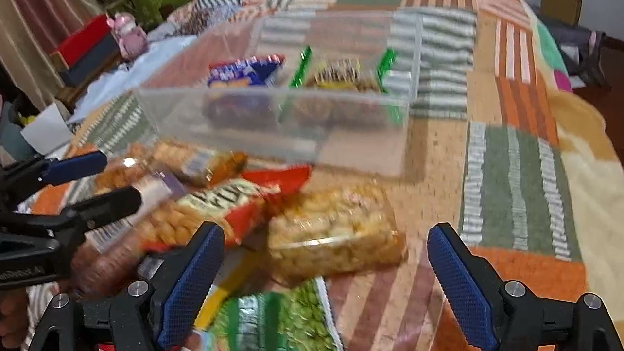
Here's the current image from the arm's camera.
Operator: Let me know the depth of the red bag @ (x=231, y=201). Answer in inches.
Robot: 6.6
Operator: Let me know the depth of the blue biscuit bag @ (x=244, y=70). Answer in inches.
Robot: 11.6
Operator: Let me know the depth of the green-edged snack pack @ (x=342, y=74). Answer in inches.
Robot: 9.7
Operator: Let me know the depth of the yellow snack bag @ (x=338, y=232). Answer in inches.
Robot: 6.3
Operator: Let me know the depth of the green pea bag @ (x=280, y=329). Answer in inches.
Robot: 5.3
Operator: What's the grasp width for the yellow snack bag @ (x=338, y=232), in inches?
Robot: 2.9
